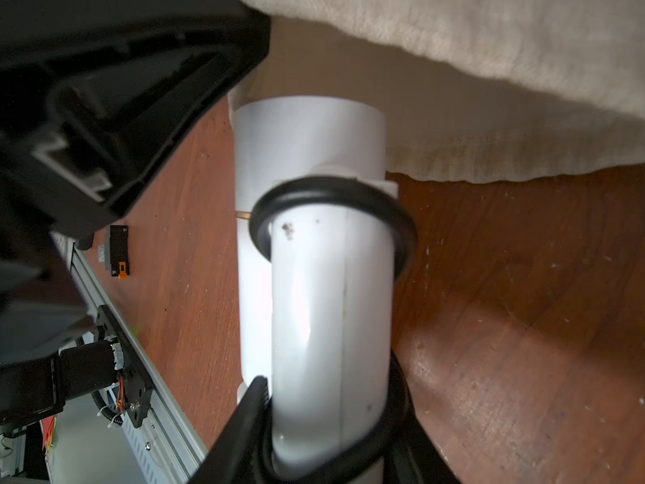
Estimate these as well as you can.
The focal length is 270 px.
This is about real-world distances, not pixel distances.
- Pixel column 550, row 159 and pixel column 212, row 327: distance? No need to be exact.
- 291mm
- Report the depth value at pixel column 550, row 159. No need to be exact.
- 119mm
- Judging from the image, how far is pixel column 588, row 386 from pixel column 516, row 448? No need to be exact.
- 43mm
